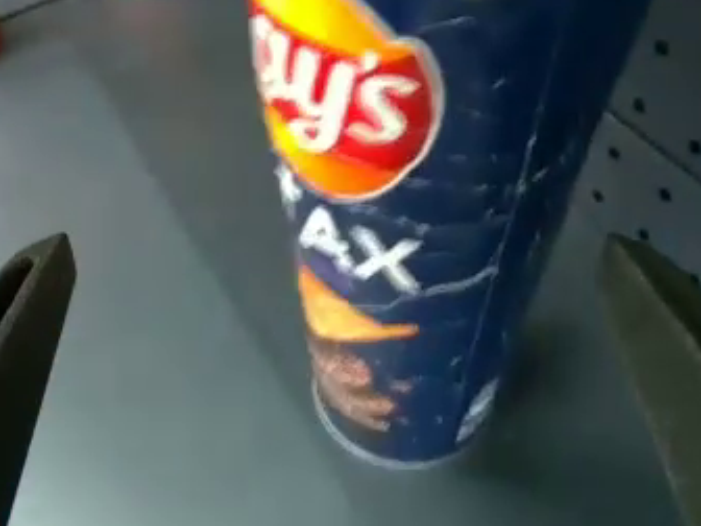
<question>Does point (107, 462) appear deeper in the image than point (97, 55)?
A. Yes
B. No</question>
<answer>B</answer>
<question>Give me the depth of point (328, 357).
A. 65.8 cm
B. 19.8 cm
C. 29.5 cm
D. 44.1 cm</question>
<answer>B</answer>
<question>distance point (499, 3) and point (261, 420)
A. 18.5 cm
B. 46.3 cm
C. 29.3 cm</question>
<answer>A</answer>
